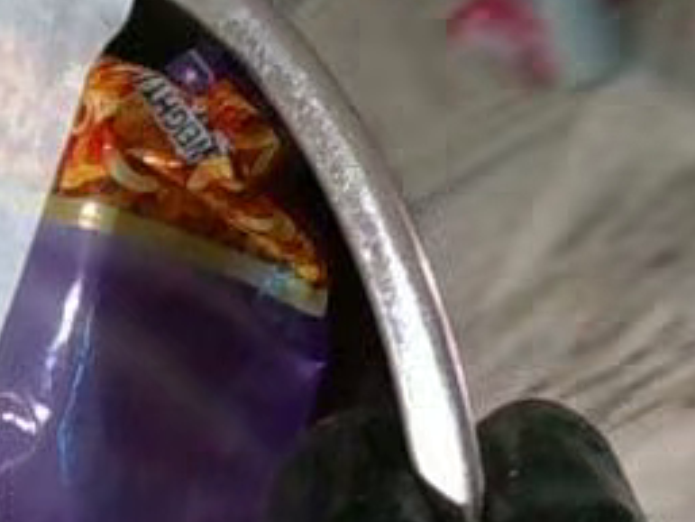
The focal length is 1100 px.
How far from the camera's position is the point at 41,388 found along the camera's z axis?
10.9cm

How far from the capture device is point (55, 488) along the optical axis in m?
0.107

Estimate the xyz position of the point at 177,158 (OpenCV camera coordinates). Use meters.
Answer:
(-0.017, -0.010, 0.114)

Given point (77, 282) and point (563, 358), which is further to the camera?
point (563, 358)

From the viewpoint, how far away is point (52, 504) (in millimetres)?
107

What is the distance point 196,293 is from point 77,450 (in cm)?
2.0

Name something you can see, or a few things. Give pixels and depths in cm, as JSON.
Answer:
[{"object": "bowl", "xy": [423, 350], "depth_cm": 9.2}]

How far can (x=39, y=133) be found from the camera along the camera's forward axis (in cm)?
11.6

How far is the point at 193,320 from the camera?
0.113m

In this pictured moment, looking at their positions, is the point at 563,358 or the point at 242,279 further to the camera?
the point at 563,358

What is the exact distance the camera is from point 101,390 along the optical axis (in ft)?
0.358

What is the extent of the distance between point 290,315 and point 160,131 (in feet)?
0.075

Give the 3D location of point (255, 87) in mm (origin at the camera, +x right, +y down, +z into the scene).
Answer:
(-9, -17, 115)

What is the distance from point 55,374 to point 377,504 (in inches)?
1.84

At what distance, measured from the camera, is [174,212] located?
11.3cm

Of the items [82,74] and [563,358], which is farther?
[563,358]

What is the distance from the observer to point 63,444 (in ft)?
0.353
